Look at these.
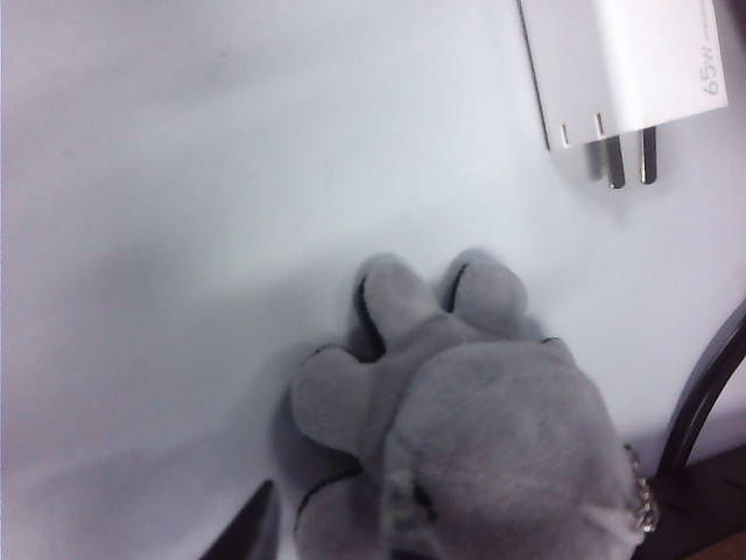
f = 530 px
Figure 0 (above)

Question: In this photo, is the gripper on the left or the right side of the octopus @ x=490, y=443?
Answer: Left.

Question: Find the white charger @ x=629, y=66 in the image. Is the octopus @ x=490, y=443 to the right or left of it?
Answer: Left.

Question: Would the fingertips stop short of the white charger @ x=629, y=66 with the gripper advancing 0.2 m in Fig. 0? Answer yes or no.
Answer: No.

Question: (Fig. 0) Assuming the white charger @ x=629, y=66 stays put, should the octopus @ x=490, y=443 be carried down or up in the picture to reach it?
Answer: Up.

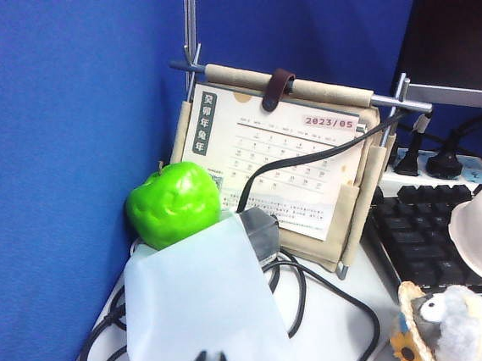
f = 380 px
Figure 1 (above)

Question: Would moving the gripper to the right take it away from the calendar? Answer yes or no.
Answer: No.

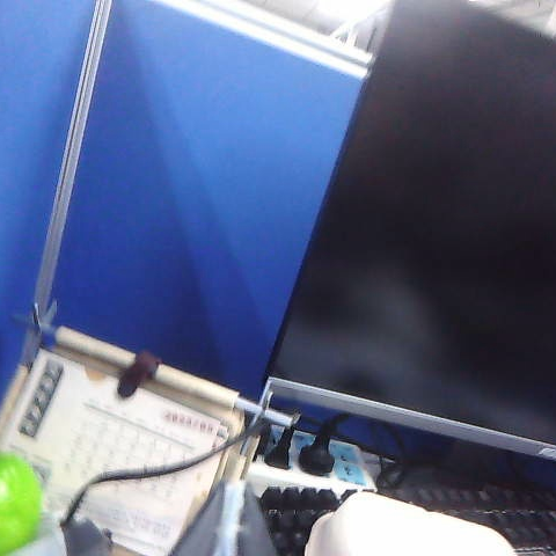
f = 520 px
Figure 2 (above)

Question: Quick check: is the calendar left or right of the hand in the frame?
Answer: Left.

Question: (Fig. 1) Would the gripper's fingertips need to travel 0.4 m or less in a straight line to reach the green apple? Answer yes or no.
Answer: Yes.

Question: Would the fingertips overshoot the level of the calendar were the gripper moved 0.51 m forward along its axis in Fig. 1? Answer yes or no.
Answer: Yes.

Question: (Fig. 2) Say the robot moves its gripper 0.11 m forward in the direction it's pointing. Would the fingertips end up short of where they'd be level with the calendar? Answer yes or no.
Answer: Yes.

